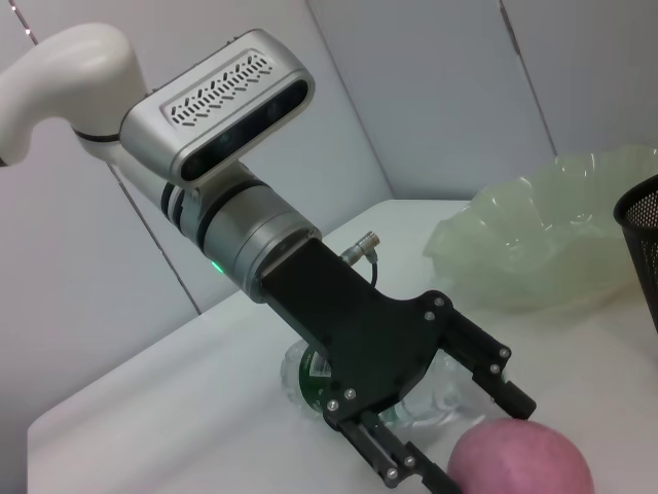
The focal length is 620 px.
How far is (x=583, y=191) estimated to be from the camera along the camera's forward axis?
1.934 feet

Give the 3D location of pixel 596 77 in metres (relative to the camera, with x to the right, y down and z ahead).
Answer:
(0.226, -0.148, 0.546)

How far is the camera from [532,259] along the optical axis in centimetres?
57.9

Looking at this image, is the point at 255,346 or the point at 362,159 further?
the point at 362,159

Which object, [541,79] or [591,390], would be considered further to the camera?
[541,79]

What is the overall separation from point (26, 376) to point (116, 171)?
289mm

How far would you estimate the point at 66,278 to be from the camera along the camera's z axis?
82.3cm

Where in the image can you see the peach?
[519, 457]

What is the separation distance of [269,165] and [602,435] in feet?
2.22

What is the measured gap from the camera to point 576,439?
0.35m

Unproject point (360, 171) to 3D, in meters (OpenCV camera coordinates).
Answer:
(0.040, -0.124, 1.006)

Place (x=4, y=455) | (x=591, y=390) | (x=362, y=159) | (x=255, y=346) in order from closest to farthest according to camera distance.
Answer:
(x=591, y=390), (x=255, y=346), (x=4, y=455), (x=362, y=159)

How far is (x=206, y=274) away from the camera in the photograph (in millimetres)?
908

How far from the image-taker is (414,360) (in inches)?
12.03

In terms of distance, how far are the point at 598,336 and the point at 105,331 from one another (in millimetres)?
651

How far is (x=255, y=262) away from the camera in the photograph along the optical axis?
0.34 m

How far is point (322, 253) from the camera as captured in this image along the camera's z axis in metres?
0.34

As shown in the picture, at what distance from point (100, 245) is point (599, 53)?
64.0cm
